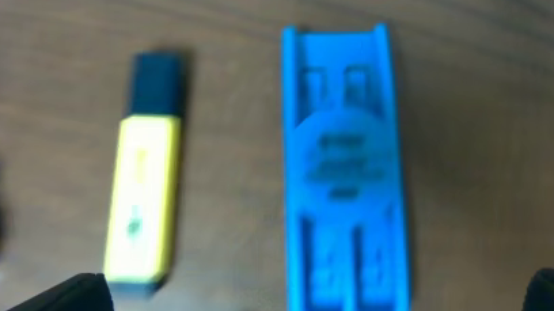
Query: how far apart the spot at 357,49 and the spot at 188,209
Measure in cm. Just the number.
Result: 12.1
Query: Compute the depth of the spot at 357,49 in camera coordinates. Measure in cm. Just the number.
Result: 22.7
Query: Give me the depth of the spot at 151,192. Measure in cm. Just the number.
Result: 21.6
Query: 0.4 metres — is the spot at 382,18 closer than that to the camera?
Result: Yes
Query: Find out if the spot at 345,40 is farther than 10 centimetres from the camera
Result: Yes
